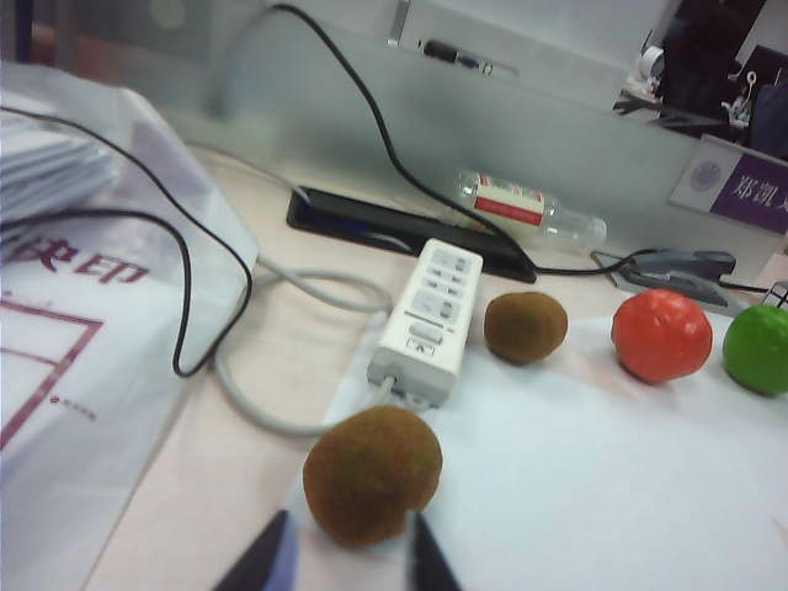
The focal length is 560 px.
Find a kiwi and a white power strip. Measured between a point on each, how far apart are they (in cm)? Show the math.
Kiwi: pixel (373, 468), depth ≈ 24.8 cm
White power strip: pixel (420, 350), depth ≈ 35.7 cm
Difference in the image plane ≈ 4.8 cm
Depth difference = 35.7 - 24.8 = 10.9 cm
Distance = √(difference in the image plane² + depth difference²) = √(4.8² + 10.9²) = 11.9 cm
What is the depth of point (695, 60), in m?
2.18
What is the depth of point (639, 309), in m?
0.46
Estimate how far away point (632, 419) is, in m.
0.42
